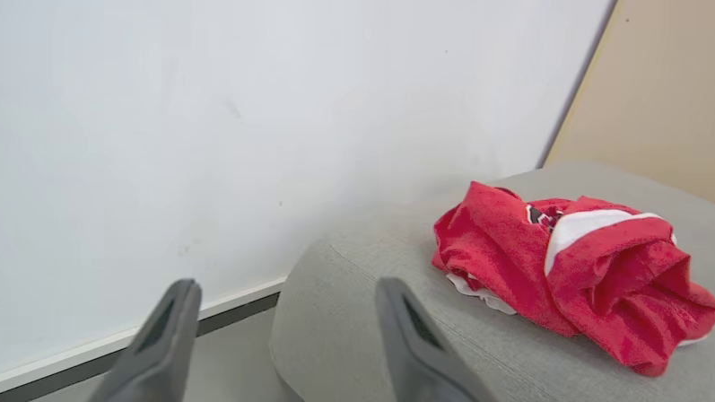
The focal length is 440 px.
- farther one between the clothing at <582, 282> and point <228, 240>: point <228, 240>
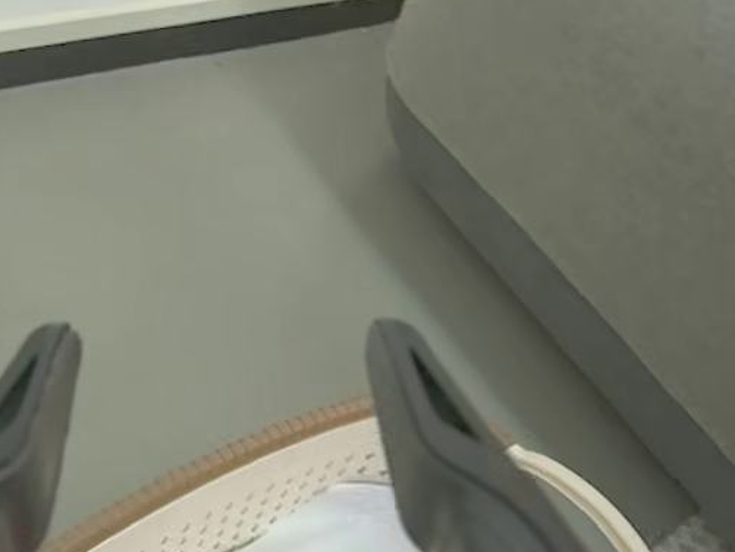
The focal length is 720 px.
- farther one between point <229, 482> and point <235, 226>: point <235, 226>
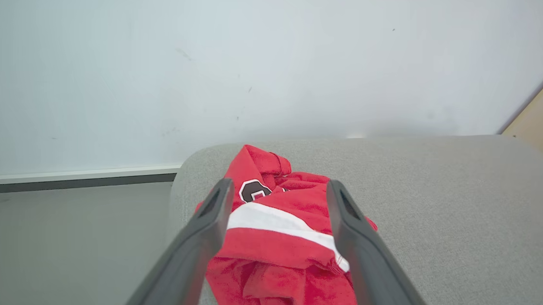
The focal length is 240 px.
- farther one between point <387, 53> and point <339, 135>: point <339, 135>
